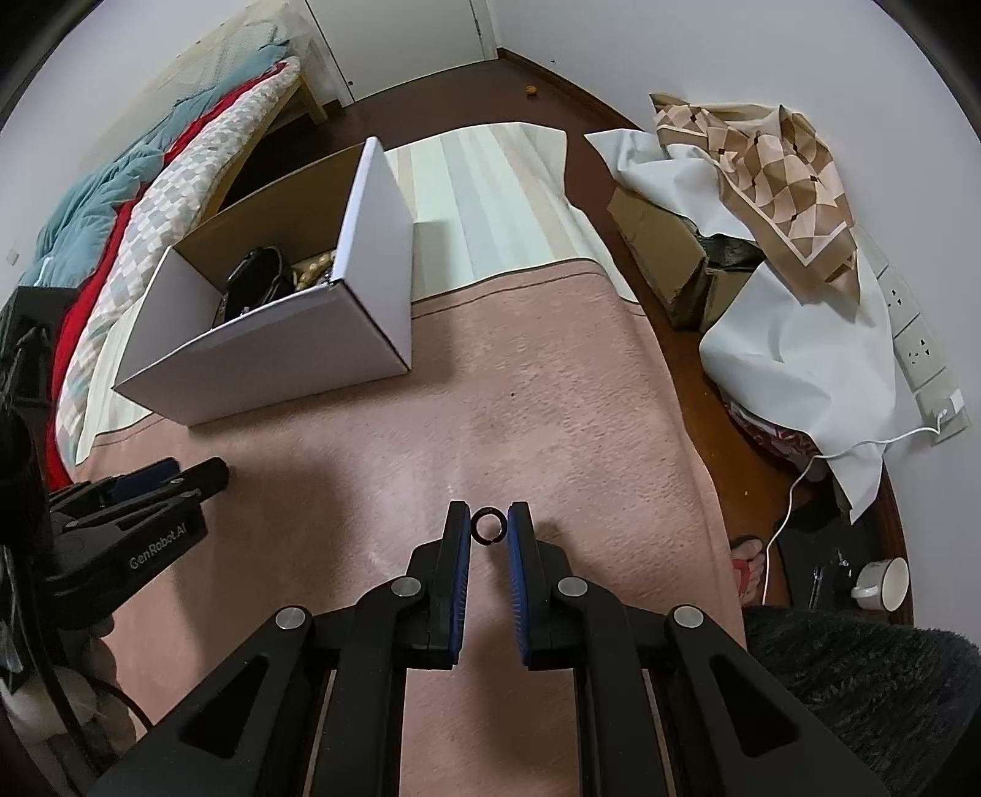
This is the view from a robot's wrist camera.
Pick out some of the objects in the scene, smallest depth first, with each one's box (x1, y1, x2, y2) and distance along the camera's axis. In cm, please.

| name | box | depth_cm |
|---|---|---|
| white cardboard box | [114, 138, 413, 426] | 14.1 |
| bed | [74, 123, 743, 795] | 16.7 |
| brown cardboard box | [608, 187, 709, 329] | 52.4 |

